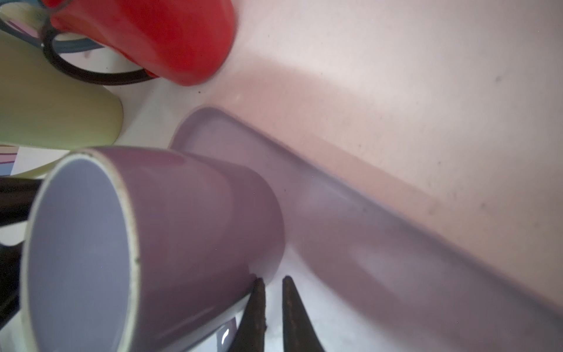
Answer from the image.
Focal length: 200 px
Suppose the handle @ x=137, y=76 and a cup placed at the exact middle of the image trade positions. Which way does the handle travel, right or left?
Answer:
Right.
Should the camera pan left to bring the handle to the centre of the shot?
Answer:
Yes.
For a narrow frame that holds only half the photo, left or right, which half should go in so the red mug is included?
Answer:
Left.
